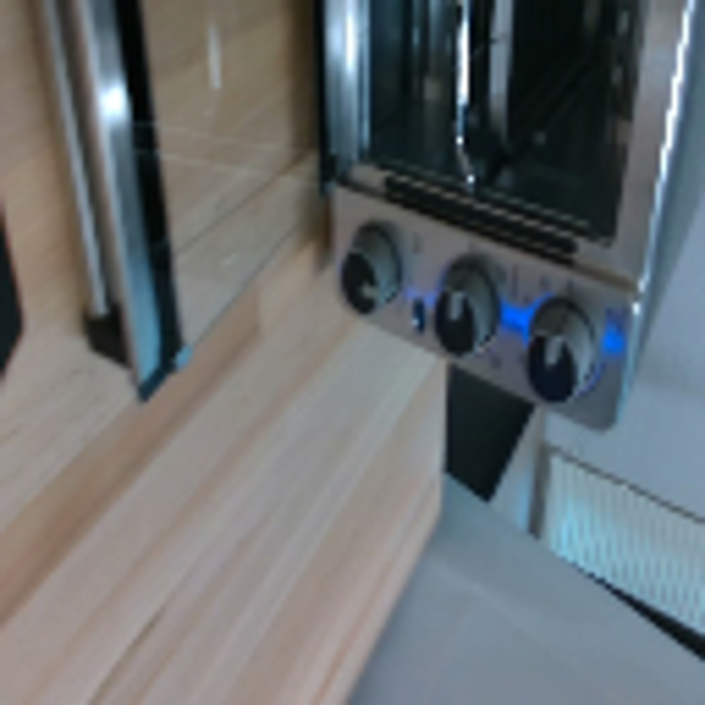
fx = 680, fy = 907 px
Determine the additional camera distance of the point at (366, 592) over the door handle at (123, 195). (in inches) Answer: Approximately 16.5 inches.
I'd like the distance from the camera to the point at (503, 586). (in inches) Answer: It's about 33.3 inches away.
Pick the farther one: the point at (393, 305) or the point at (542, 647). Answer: The point at (542, 647), it's more distant.
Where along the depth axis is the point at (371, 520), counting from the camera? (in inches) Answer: Depth: 26.6 inches.
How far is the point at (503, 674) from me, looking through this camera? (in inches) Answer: I'd say 30.4 inches.
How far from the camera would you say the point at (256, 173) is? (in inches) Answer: About 15.1 inches.
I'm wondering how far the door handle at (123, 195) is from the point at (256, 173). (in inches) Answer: Approximately 4.3 inches.
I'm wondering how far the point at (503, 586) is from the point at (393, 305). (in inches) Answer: Somewhere around 19.7 inches.
